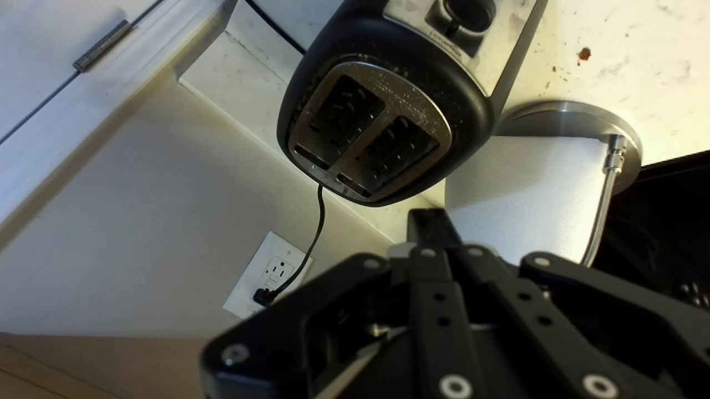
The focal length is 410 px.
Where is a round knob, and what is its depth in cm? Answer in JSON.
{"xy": [477, 15], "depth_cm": 27.2}
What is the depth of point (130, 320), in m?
0.502
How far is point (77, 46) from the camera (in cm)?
52.6
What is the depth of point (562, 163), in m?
0.451
